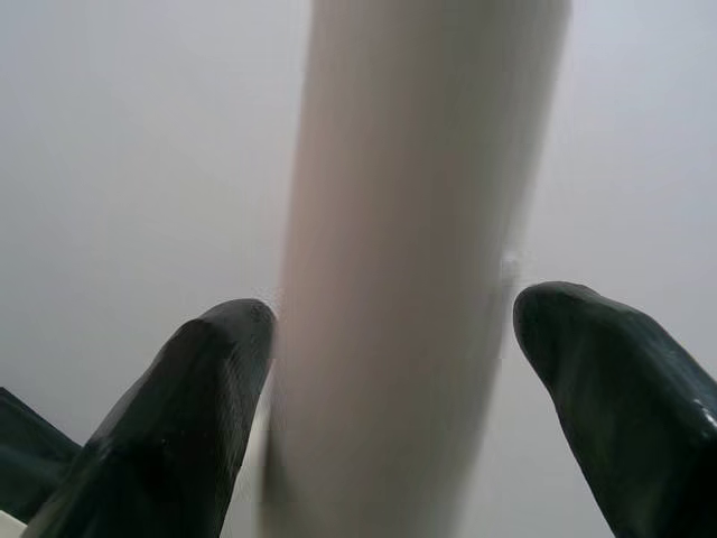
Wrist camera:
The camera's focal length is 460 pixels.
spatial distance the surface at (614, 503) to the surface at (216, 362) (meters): 0.064
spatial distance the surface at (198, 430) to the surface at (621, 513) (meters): 0.064
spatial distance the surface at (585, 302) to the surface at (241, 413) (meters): 0.064
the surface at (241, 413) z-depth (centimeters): 7.7
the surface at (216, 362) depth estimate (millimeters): 68
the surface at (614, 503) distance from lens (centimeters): 6.9
